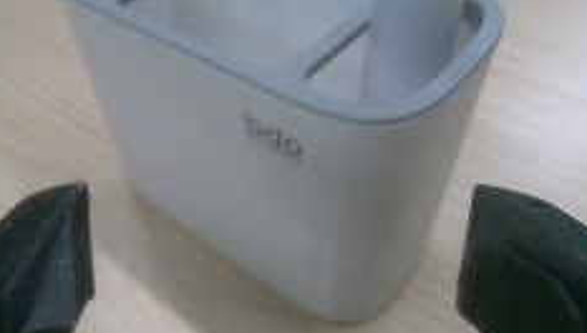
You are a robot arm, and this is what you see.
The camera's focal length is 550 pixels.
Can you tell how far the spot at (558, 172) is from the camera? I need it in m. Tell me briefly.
Relative to the camera, the spot at (558, 172) sits at a depth of 0.282 m.

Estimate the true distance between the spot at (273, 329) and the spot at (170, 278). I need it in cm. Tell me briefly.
distance from the spot at (273, 329) to the spot at (170, 278) is roughly 5.0 cm

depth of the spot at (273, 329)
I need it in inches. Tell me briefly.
The spot at (273, 329) appears at a camera distance of 8.6 in.

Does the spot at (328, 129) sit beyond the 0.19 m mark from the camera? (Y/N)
N

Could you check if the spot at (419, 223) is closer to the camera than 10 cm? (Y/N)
N

